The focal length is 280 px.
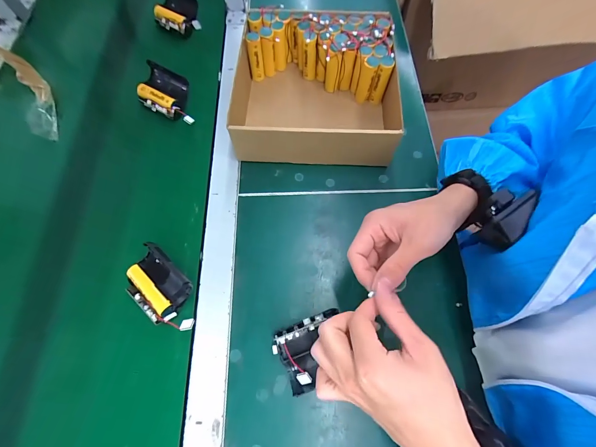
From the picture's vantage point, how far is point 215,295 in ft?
1.167

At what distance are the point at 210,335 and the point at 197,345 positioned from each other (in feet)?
0.059

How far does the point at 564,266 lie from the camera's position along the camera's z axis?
184 mm

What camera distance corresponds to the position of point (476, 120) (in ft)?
2.762

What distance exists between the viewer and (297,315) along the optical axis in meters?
0.351

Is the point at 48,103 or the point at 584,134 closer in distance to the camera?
the point at 584,134

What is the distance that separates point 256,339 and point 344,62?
1.344ft

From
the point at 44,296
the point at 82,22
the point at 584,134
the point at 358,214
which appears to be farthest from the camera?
the point at 82,22

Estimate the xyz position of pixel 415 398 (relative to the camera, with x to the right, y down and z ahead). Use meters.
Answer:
(0.078, 0.116, 0.188)

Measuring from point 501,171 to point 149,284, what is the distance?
41.3 centimetres

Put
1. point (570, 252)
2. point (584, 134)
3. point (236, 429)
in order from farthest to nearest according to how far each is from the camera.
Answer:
point (236, 429)
point (584, 134)
point (570, 252)

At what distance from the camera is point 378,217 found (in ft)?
0.884

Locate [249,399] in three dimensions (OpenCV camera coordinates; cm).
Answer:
(-5.3, 19.5, 31.4)

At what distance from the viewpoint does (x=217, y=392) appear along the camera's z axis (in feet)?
1.040

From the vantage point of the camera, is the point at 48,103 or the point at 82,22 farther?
the point at 82,22

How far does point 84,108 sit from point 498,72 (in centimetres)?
104.9

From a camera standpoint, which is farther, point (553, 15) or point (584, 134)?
point (553, 15)

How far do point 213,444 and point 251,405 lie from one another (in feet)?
0.167

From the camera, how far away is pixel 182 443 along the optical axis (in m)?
0.297

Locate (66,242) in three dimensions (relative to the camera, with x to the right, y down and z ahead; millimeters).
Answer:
(-380, 32, 467)

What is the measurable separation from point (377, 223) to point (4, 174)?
540 mm

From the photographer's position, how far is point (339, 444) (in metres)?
0.300

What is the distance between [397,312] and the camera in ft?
0.747
